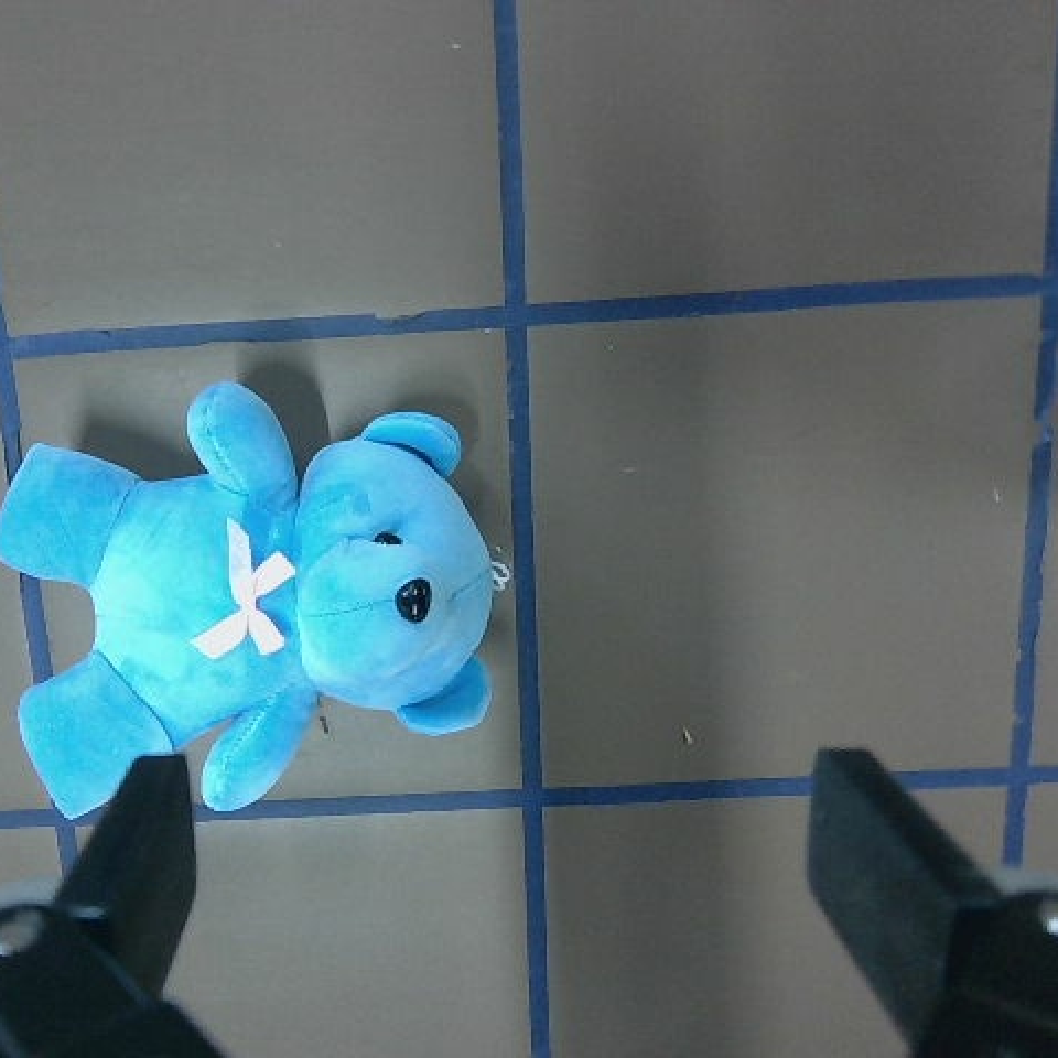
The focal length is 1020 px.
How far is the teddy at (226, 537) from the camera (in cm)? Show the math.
Physical size ≈ 15.9 cm
Edge pixels: (192, 404), (287, 766)
Size in pixels = √((287 - 192)² + (766 - 404)²) = 374 px
Distance = focal length · physical size / size in pixels = 1020 · 15.9 / 374 = 43.4 cm
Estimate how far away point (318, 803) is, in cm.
49.6
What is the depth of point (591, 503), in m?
0.471
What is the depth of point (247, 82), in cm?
44.7
